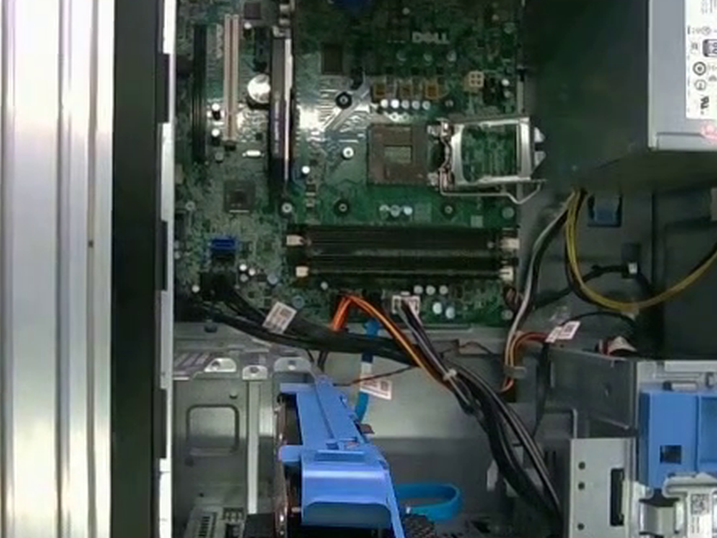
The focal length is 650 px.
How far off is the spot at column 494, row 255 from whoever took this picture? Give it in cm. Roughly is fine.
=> It's roughly 46 cm from the lens.
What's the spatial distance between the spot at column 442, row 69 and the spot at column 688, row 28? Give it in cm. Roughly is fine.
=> 16 cm
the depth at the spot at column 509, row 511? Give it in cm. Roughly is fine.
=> It's 48 cm away.
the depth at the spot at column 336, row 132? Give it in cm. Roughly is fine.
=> It's 45 cm away.
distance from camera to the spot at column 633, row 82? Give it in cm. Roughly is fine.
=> Its depth is about 35 cm.
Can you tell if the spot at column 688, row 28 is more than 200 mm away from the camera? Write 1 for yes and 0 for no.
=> 1
